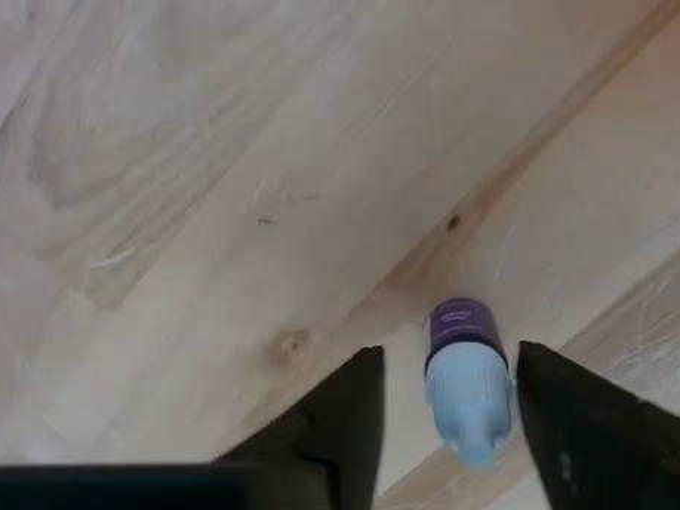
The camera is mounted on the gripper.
[request] How wide must the gripper open to fit around the small bottle, in inches? Tell me briefly.
[reply] The real width of the small bottle is roughly 0.7 inches.
[request] Along the viewing direction, how far away is the small bottle, in inches? Tell me briefly.
[reply] In this image, the depth of the small bottle is roughly 3.8 inches.
